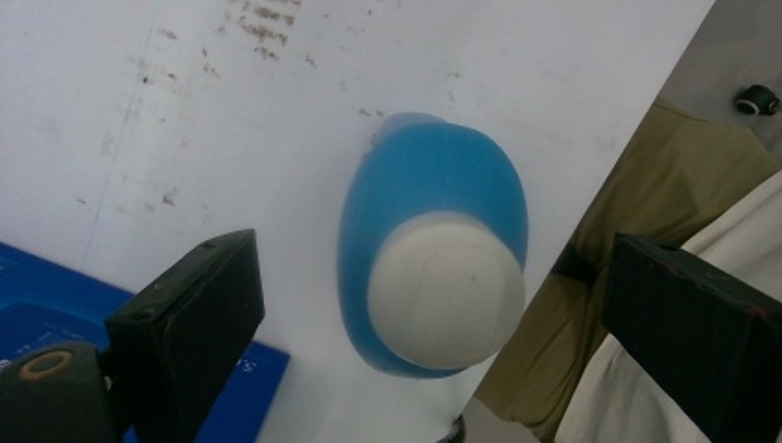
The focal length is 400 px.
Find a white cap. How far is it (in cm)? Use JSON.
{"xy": [447, 294], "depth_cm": 7.7}
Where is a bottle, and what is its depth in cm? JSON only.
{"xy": [434, 174], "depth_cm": 9.6}
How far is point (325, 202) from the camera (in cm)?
26.6
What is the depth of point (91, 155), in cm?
25.6
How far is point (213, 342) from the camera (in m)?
0.076
